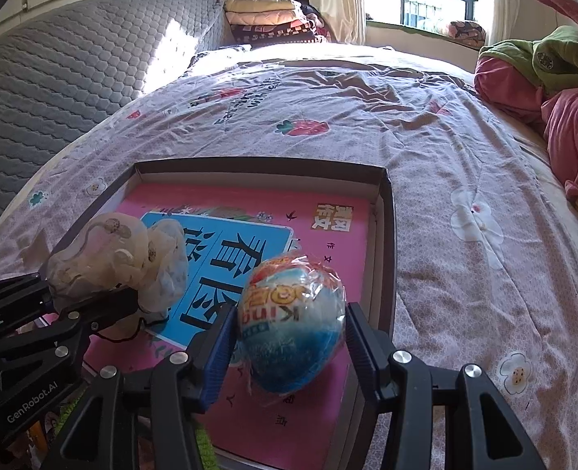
Relative to the spot at column 395, row 283, the spot at column 340, row 129 is further back by 21 centimetres.
The z-distance from the camera to the spot at column 417, row 315 is 14 centimetres.
In the real scene, the spot at column 395, row 283 and the spot at column 422, row 280 are separated by 5 centimetres, point to point.
